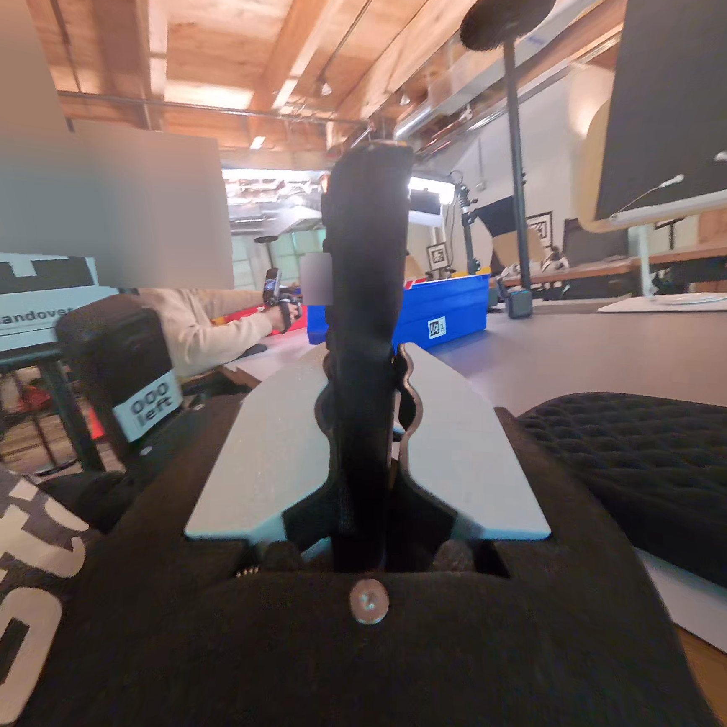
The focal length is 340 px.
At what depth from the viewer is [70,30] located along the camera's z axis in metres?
3.053

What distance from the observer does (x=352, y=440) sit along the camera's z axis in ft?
0.356

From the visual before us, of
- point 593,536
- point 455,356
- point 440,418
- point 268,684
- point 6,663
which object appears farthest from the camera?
point 455,356

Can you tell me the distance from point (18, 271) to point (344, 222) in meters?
0.554

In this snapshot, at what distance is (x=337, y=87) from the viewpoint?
4.529 meters

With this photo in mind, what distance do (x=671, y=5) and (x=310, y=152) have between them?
5.237 metres

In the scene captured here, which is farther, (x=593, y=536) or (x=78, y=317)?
(x=78, y=317)

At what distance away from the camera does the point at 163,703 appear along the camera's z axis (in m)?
0.040

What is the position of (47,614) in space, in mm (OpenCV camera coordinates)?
(-147, 117, 158)

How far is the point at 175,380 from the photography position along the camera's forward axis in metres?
0.218

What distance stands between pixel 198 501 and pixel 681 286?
221.9 cm

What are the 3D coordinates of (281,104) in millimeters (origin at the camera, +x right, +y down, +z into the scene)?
(-954, -3053, 4043)

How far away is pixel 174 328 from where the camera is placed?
0.851m

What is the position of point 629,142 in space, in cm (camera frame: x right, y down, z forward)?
(46.3, -38.5, 58.5)

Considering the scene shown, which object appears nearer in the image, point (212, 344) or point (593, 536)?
point (593, 536)

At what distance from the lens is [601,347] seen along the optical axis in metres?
0.412

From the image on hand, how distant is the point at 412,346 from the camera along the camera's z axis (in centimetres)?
12.3

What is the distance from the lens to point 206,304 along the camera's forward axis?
1026mm

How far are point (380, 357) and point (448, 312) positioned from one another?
1.653ft

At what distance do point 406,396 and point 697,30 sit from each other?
2.696ft

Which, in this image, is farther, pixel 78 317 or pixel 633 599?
pixel 78 317

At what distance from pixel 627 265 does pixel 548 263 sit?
0.735 meters

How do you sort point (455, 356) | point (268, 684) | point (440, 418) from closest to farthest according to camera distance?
point (268, 684) → point (440, 418) → point (455, 356)
